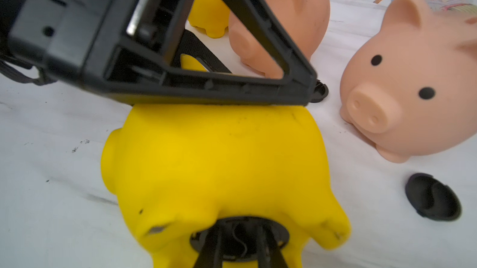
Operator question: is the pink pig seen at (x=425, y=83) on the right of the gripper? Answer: yes
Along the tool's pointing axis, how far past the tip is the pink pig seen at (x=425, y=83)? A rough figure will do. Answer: It's 6 cm.
